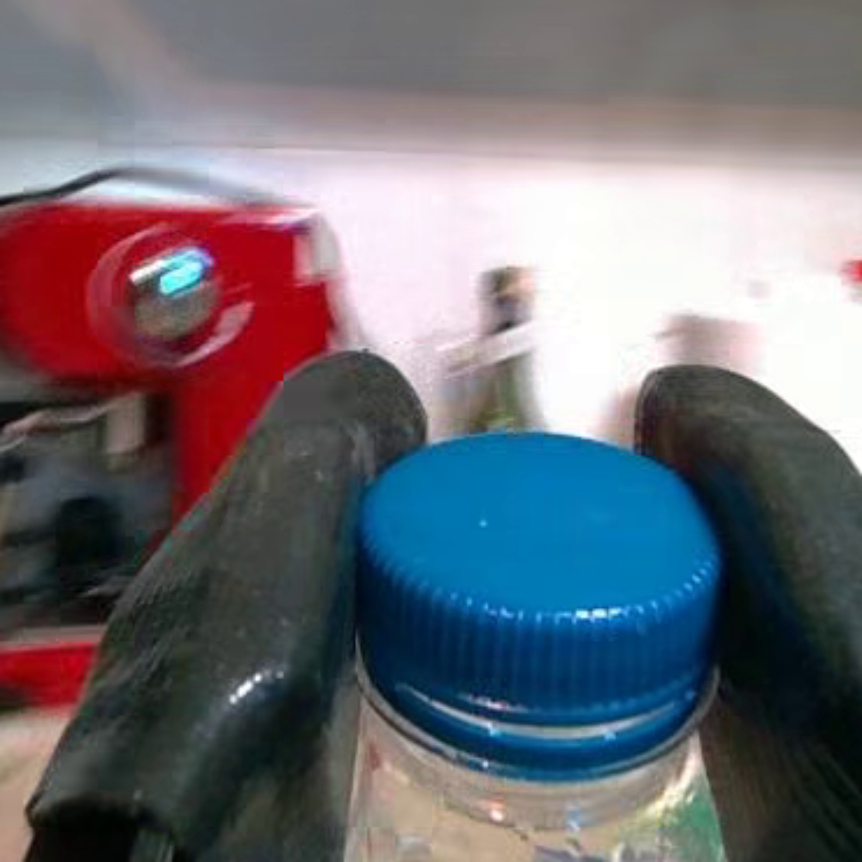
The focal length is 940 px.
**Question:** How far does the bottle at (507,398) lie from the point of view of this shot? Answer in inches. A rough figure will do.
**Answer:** Roughly 28 in from the viewpoint.

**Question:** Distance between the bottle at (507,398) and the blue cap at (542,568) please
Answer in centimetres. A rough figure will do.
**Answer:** Somewhere around 64 cm.

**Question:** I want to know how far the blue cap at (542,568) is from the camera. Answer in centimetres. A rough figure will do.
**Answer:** It's 7 cm away.

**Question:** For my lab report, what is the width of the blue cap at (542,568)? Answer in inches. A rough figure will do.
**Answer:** My estimate is 1 in.

